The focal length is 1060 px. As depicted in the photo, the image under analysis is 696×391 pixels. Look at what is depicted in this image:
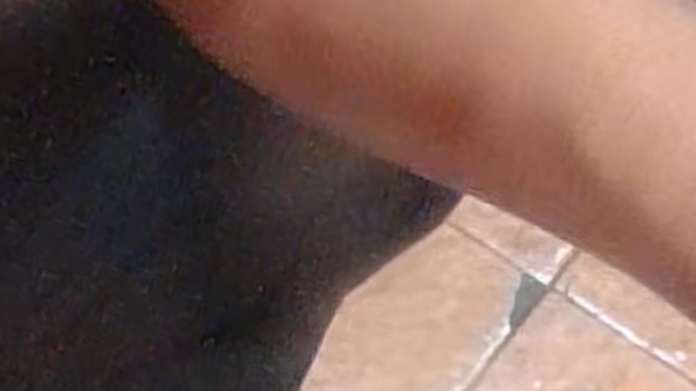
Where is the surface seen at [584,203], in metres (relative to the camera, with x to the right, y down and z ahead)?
(0.050, 0.002, 0.224)

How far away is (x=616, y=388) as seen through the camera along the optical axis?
714 millimetres

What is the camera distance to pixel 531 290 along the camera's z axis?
75.8 centimetres

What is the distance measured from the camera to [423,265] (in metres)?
0.763

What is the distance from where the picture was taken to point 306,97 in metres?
0.290

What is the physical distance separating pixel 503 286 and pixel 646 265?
21.47 inches

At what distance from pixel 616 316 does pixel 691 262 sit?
0.575m

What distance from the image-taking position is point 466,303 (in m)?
0.745

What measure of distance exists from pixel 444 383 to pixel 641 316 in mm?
153

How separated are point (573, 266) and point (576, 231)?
1.781 ft

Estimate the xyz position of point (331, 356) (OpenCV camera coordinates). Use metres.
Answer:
(-0.011, 0.110, 0.711)

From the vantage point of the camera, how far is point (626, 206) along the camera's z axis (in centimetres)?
20.4

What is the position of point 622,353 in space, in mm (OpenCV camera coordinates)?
(190, 110, 731)

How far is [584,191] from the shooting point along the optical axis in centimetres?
21.8

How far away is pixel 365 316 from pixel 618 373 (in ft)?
0.581

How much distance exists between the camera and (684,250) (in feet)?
0.635

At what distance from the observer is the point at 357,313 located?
2.411 feet
